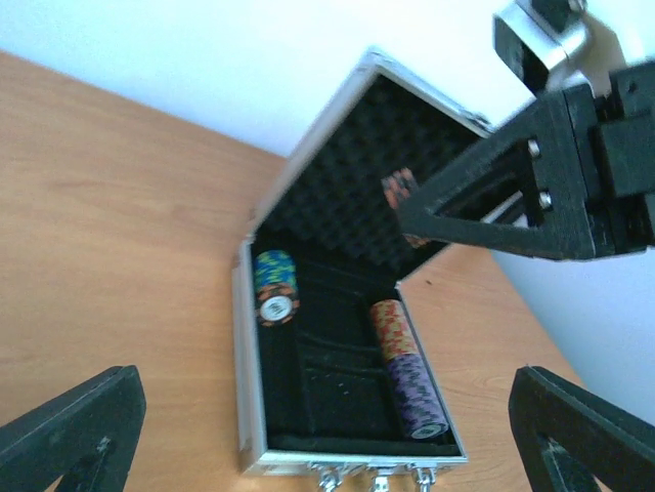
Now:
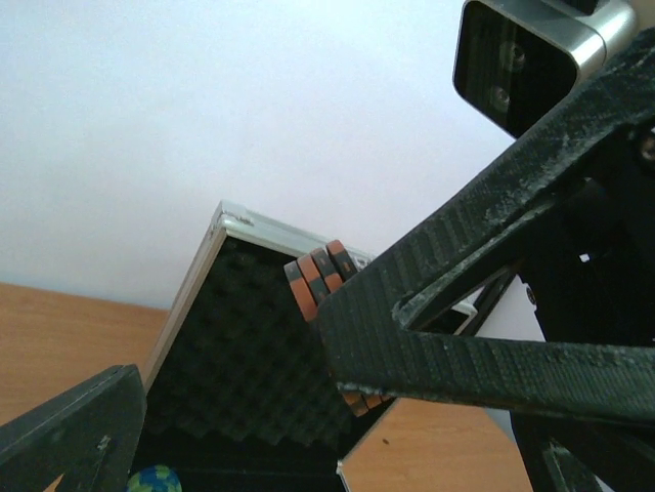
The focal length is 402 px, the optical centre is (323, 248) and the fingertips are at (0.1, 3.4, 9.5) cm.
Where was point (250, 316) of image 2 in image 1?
[368, 147]
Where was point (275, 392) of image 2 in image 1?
[368, 214]
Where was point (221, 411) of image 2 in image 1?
[323, 223]
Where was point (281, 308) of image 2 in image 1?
[393, 145]
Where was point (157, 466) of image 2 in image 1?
[278, 250]
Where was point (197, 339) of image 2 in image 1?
[324, 158]
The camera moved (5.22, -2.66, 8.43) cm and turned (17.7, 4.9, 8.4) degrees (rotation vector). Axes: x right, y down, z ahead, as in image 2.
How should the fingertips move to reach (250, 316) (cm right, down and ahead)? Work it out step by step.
In image 1: (368, 147)
Lens distortion: small
Without the rotation = (368, 147) rotated by (-17.7, -4.9, -8.4) degrees = (327, 270)
Disparity in x = 327 - 250 = 77 px
Pixels from centre = 327 - 323 = 4 px
Depth = (focal length * move right - pixels from centre * move ahead) / disparity = (402 * 5.22 - 4 * 8.43) / 77 = (2098.44 - 33.72) / 77 = 2064.72 / 77 = 26.8 cm
Right of the camera = (x - centre x) * depth / focal length = (250 - 323) * 26.8 / 402 = -4.9 cm
Down from the camera = (y - centre y) * depth / focal length = (316 - 248) * 26.8 / 402 = 4.5 cm
Offset = (right, down, depth) - fingertips = (-4.9, 4.5, 26.8) - (0.1, 3.4, 9.5) = (-5.0, 1.1, 17.3) cm
Would the fingertips close on that exact spot? no
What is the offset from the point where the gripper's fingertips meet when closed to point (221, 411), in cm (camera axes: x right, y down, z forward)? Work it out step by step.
In image 1: (323, 223)
Lens distortion: small
Without the rotation = (323, 223) rotated by (-17.7, -4.9, -8.4) degrees = (293, 352)
Disparity in x = 293 - 221 = 72 px
Pixels from centre = 293 - 323 = -30 px
Depth = (focal length * move right - pixels from centre * move ahead) / disparity = (402 * 5.22 - (-30) * 8.43) / 72 = (2098.44 - (-252.9)) / 72 = 2351.34 / 72 = 32.7 cm
Right of the camera ≈ -8.3 cm
Down from the camera ≈ 13.4 cm
Offset = (right, down, depth) - fingertips = (-8.3, 13.4, 32.7) - (0.1, 3.4, 9.5) = (-8.4, 10.0, 23.2) cm
Would the fingertips close on that exact spot? no
